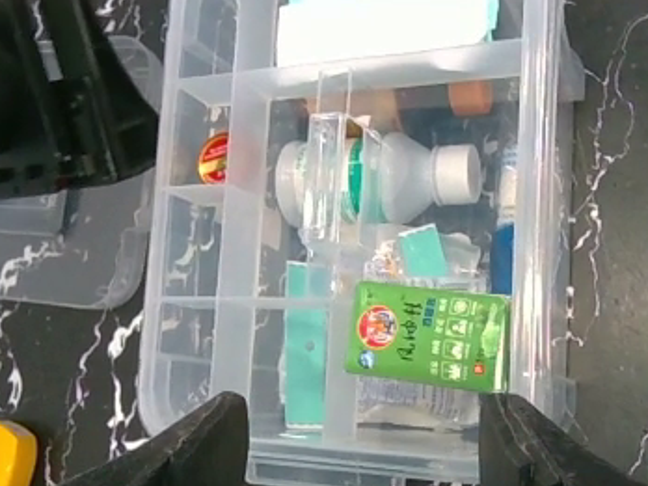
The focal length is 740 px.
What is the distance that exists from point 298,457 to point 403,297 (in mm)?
70

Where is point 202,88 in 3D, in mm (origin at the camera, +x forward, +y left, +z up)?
(317, 49, 63)

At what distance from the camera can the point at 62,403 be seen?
1.570ft

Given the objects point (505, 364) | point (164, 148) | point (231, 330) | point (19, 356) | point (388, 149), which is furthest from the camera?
point (19, 356)

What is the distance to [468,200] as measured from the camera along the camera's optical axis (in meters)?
0.35

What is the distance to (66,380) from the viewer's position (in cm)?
48.1

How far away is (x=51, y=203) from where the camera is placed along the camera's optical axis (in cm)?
51.3

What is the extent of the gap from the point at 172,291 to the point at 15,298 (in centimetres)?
25.5

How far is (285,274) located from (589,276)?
15.7 cm

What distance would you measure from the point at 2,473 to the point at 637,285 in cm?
39.1

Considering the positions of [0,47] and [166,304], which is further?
[0,47]

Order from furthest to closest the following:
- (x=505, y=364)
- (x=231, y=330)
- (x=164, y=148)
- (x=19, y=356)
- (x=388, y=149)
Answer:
1. (x=19, y=356)
2. (x=388, y=149)
3. (x=164, y=148)
4. (x=231, y=330)
5. (x=505, y=364)

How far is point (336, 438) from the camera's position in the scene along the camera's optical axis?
0.26 meters

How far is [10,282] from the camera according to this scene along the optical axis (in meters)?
0.52

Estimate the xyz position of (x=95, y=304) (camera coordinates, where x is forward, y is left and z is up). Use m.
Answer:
(0.480, 0.144, -0.040)

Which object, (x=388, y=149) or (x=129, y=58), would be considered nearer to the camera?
(x=388, y=149)

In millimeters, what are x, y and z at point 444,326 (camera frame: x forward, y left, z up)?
(247, -41, -29)

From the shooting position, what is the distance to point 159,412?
0.29 m

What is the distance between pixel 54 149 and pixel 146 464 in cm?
27.1

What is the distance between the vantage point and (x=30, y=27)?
339 mm

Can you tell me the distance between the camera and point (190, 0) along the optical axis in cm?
32.6

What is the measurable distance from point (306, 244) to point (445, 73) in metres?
0.08

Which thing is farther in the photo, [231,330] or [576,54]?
[576,54]
